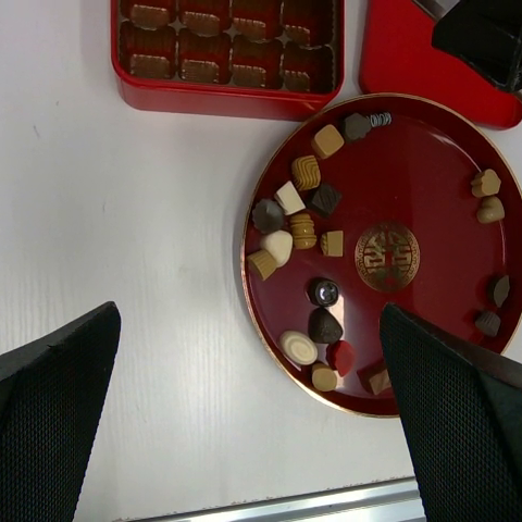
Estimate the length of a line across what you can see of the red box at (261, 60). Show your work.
True span ≈ 18.2 cm
Edge pixels: (112, 60), (343, 60)
Apparent span = 343 − 112 = 231 px
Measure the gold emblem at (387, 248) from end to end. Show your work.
True span ≈ 6.8 cm
Edge pixels: (387, 222), (387, 291)
Apparent span = 291 − 222 = 69 px
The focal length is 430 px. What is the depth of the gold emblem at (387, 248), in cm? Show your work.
Depth = focal length × true span / apparent span = 430 × 6.8 / 69 = 42.4 cm
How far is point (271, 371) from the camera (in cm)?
39.7
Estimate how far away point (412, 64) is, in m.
0.424
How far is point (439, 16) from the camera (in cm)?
26.1
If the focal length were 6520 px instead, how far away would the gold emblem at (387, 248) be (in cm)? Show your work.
Depth = focal length × true span / apparent span = 6520 × 6.8 / 69 = 642.6 cm
